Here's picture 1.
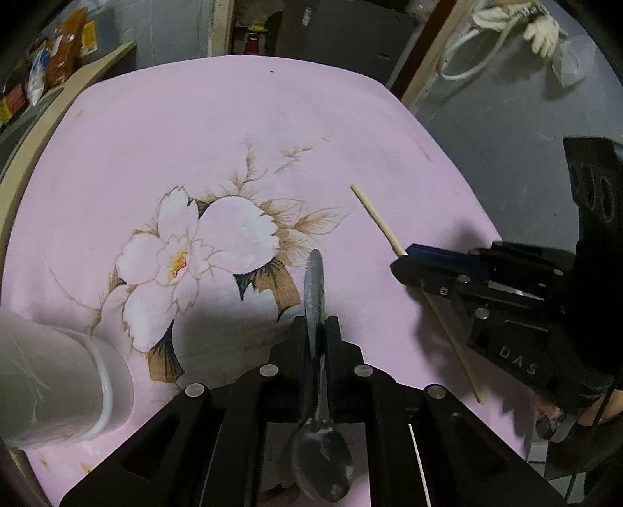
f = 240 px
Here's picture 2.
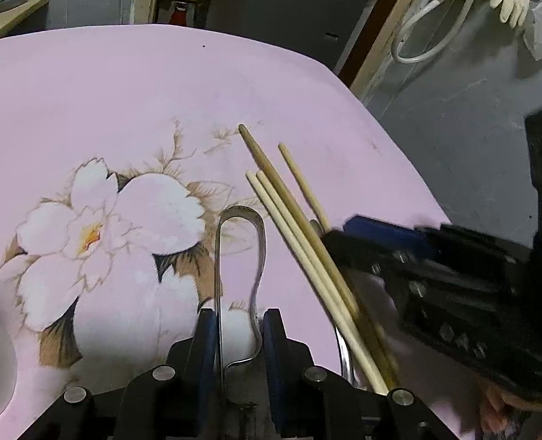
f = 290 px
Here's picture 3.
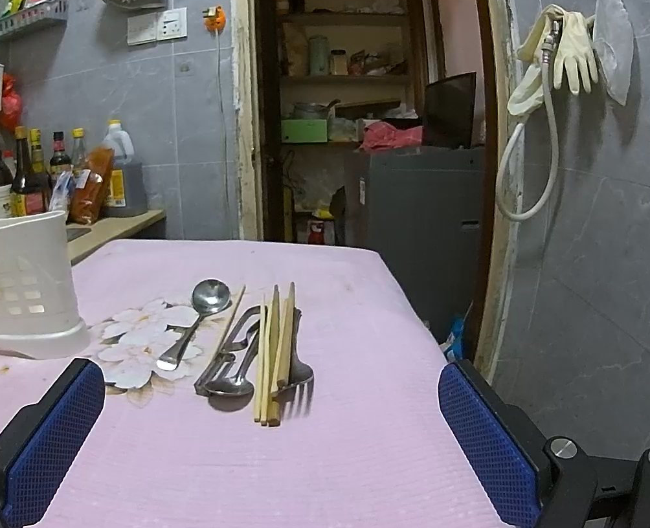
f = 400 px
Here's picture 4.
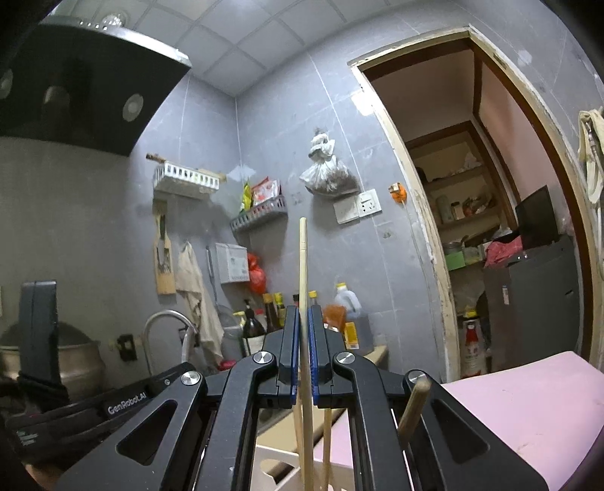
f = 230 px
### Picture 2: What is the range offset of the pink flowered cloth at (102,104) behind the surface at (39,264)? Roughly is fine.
Around 0.07 meters deeper.

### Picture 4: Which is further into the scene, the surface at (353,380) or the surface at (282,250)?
Looks like the surface at (282,250).

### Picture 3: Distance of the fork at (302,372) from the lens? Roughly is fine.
The fork at (302,372) sits about 0.30 meters away.

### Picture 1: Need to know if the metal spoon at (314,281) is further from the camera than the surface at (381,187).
no

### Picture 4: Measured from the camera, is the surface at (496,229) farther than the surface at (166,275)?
yes

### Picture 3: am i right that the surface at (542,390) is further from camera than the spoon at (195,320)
yes

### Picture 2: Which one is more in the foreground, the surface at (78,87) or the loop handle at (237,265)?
The loop handle at (237,265), it seems.

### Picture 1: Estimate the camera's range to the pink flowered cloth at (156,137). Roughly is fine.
Close to 0.14 meters.

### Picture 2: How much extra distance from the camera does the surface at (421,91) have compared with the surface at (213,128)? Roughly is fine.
Around 0.60 meters, I think.

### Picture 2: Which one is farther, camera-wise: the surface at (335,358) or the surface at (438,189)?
The surface at (438,189).

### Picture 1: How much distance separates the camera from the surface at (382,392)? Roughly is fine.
Estimated at 0.07 meters.

